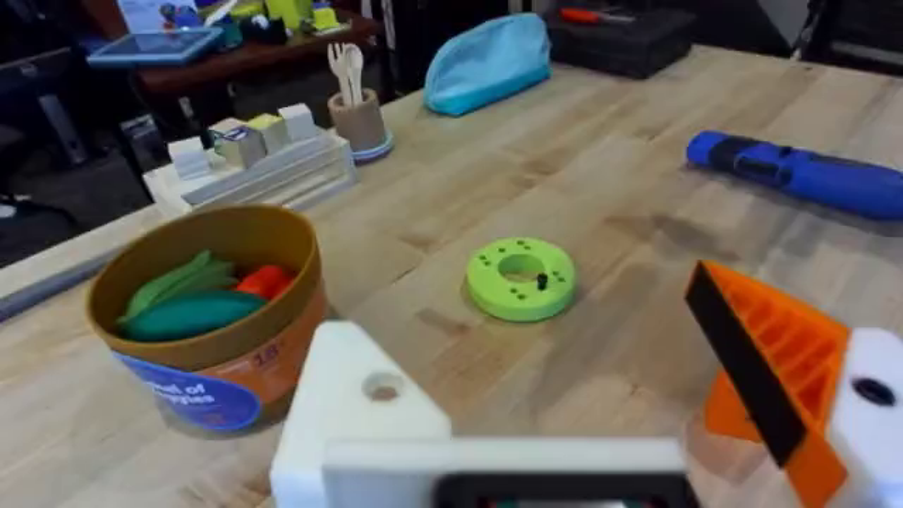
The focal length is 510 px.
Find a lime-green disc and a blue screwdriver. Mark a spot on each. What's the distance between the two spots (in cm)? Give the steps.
Lime-green disc: pixel (522, 277), depth ≈ 43.5 cm
Blue screwdriver: pixel (797, 174), depth ≈ 48.2 cm
Gap across the image ≈ 28.2 cm
Depth gap = 48.2 - 43.5 = 4.7 cm
Distance = √(gap across the image² + depth gap²) = √(28.2² + 4.7²) = 28.6 cm
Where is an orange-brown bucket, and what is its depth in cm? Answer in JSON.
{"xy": [213, 325], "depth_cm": 28.8}
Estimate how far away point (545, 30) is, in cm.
77.3
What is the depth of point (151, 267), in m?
0.36
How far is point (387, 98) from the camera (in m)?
3.05
